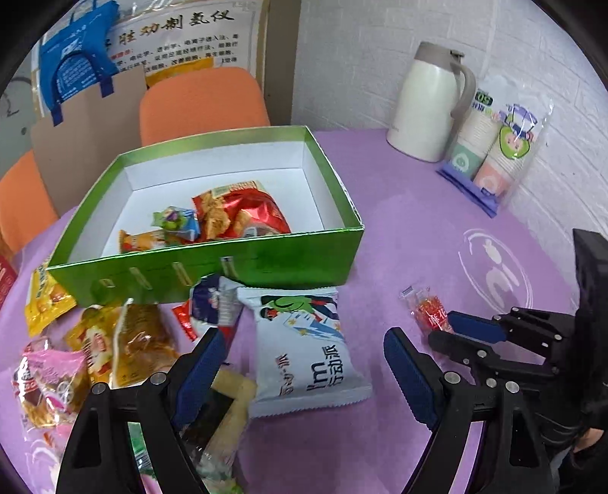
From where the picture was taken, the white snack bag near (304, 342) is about 13.5 centimetres away.
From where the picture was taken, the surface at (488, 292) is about 21.3 centimetres away.
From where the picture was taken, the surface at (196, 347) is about 8.8 centimetres away.
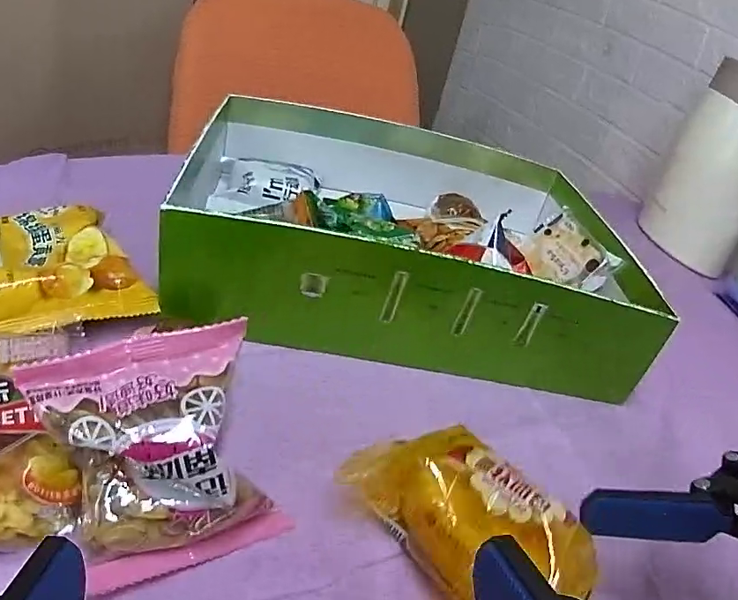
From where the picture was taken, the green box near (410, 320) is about 26.4 centimetres away.
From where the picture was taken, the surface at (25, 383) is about 13.9 centimetres away.
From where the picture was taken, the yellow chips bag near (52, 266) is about 22.6 centimetres away.
